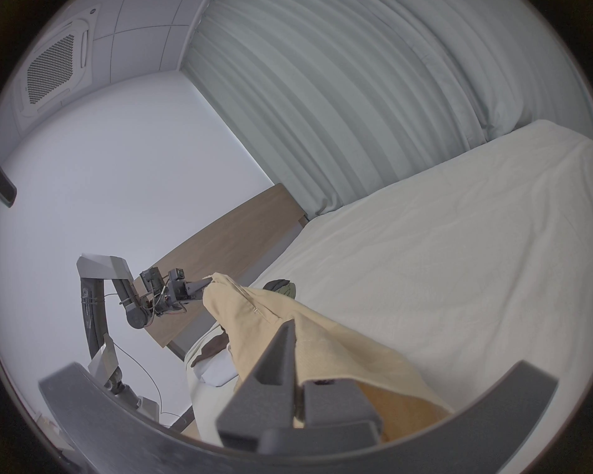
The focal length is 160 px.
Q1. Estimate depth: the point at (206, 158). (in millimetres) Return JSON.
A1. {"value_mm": 1193}

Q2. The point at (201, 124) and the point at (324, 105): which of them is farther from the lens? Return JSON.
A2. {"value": "point at (201, 124)"}

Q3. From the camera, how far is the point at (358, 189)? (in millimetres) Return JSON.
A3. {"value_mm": 1164}

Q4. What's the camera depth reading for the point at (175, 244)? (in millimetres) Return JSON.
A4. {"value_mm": 920}

